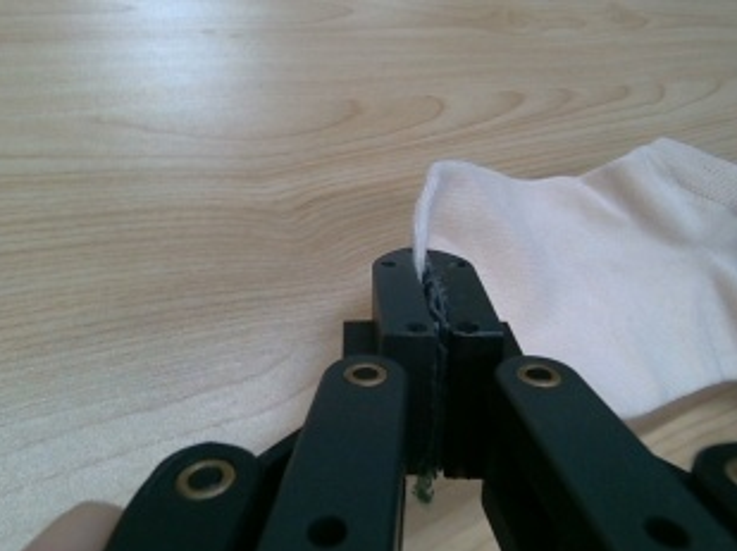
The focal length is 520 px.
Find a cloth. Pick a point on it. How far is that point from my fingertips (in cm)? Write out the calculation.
Where the fingertips would meet: pixel (411, 320), depth ≈ 11.4 cm
Cloth: pixel (628, 268), depth ≈ 18.1 cm
Ahead = object depth - fingertip depth = 18.1 - 11.4 = 6.7 cm
Right of the fingertips ≈ 8.2 cm
Down from the fingertips ≈ -1.4 cm
Total distance = sqrt(ahead^2 + right^2 + down^2) = sqrt(6.7^2 + 8.2^2 + (-1.4)^2) = 10.7 cm
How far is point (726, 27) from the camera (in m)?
0.393
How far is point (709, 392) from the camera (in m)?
0.193
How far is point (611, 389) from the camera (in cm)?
16.2
